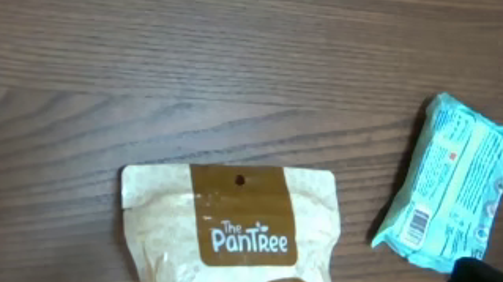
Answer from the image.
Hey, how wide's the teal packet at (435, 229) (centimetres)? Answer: 7.2
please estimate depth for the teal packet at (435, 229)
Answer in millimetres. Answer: 358
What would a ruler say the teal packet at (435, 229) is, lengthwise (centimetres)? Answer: 11.8
